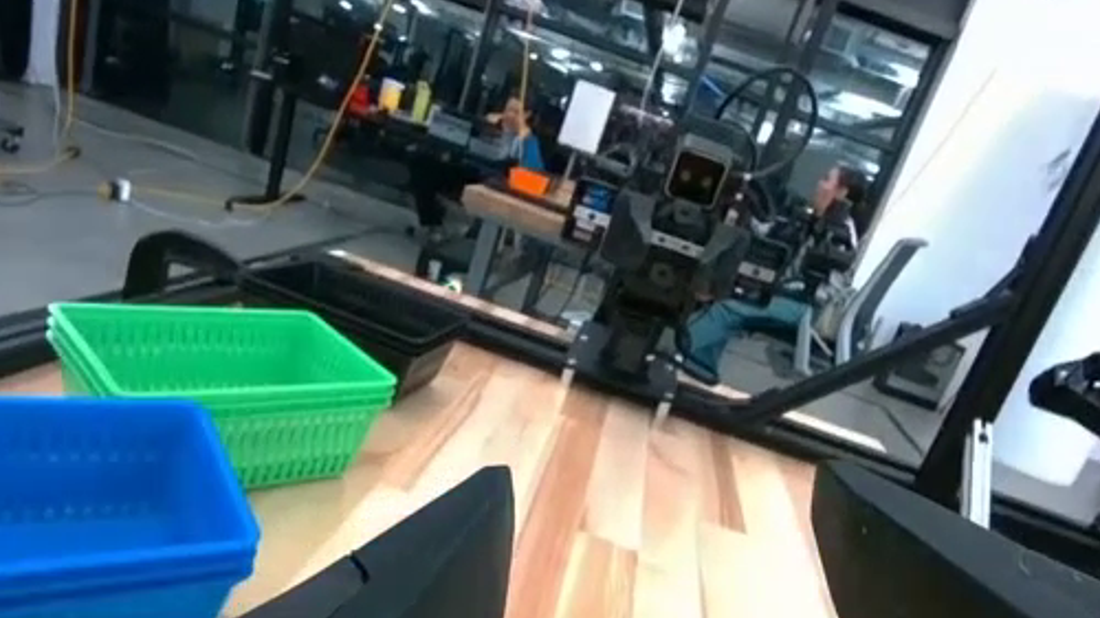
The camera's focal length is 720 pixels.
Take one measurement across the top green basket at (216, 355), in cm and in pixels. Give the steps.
Actual size ≈ 15.7 cm
Opposite edges: (74, 352), (375, 362)
Size in pixels = √((375 - 74)² + (362 - 352)²) = 301 px
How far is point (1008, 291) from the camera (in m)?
0.734
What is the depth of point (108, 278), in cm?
282.3
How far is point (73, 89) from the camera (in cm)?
468.7
